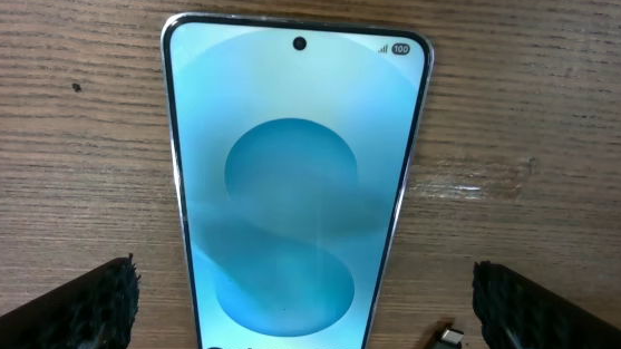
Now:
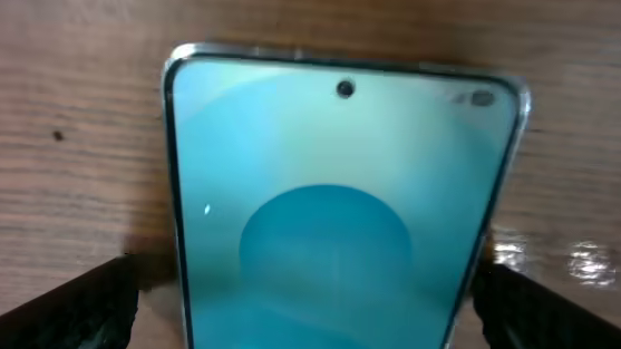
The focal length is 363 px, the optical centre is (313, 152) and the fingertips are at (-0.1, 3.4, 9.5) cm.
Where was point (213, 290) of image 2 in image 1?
[207, 209]
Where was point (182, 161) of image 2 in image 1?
[178, 103]
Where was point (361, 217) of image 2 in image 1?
[317, 145]
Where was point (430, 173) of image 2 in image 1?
[366, 108]
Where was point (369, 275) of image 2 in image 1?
[326, 192]
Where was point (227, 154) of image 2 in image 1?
[214, 97]
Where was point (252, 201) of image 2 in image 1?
[234, 133]
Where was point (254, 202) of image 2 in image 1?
[236, 134]
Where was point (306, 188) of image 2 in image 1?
[274, 122]
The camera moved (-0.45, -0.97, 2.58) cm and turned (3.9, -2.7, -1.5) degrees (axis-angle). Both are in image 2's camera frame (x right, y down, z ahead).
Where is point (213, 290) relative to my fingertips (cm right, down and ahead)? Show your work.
Match in image 1: (207, 209)
Lens distortion: small
With the camera's turn undone = (207, 209) rotated by (-3.9, 2.7, 1.5) degrees = (222, 231)
Disparity in y = 231 - 290 = -59 px
Pixels from centre = 231 - 152 = 79 px
Depth = (focal length * move down - pixels from centre * move ahead) / disparity = (363 * (-0.97) - 79 * 2.58) / (-59) = (-352.11 - 203.82) / (-59) = -555.93 / (-59) = 9.4 cm
Right of the camera = (x - centre x) * depth / focal length = (213 - 313) * 9.4 / 363 = -2.6 cm
Down from the camera = (y - centre y) * depth / focal length = (290 - 152) * 9.4 / 363 = 3.6 cm
From the fingertips = (right, down, depth) - fingertips = (-2.6, 3.6, 9.4) - (-0.1, 3.4, 9.5) = (-2.5, 0.2, -0.1) cm
Is that point where the fingertips would close? maybe
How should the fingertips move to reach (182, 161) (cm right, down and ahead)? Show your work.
Match in image 1: (178, 103)
Lens distortion: small
With the camera's turn undone = (178, 103) rotated by (-3.9, 2.7, 1.5) degrees = (199, 125)
Disparity in y = 125 - 161 = -36 px
Pixels from centre = 125 - 152 = -27 px
Depth = (focal length * move down - pixels from centre * move ahead) / disparity = (363 * (-0.97) - (-27) * 2.58) / (-36) = (-352.11 - (-69.66)) / (-36) = -282.45 / (-36) = 7.8 cm
Right of the camera = (x - centre x) * depth / focal length = (182 - 313) * 7.8 / 363 = -2.8 cm
Down from the camera = (y - centre y) * depth / focal length = (161 - 152) * 7.8 / 363 = 0.2 cm
From the fingertips = (right, down, depth) - fingertips = (-2.8, 0.2, 7.8) - (-0.1, 3.4, 9.5) = (-2.7, -3.2, -1.7) cm
Is that point where the fingertips would close? no
